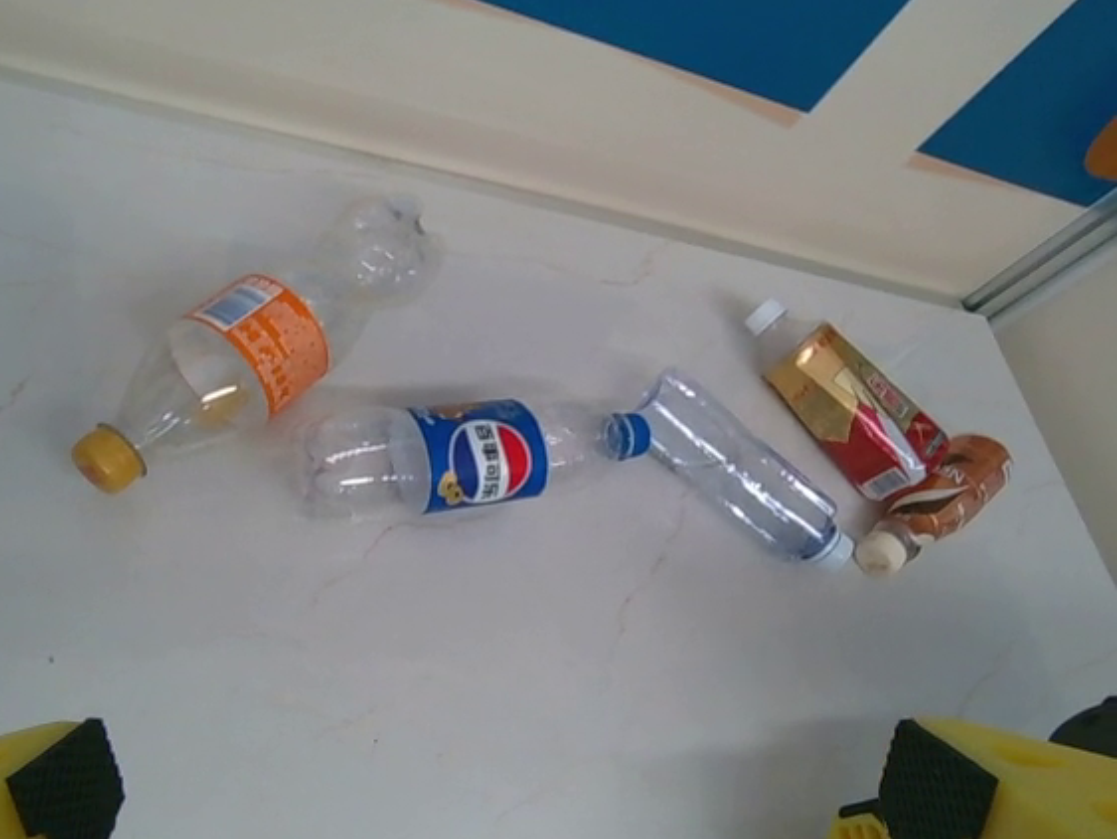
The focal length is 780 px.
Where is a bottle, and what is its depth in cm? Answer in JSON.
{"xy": [267, 338], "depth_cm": 40.0}
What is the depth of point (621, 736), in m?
0.452
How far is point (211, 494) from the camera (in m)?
0.423
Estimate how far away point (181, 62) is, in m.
0.526
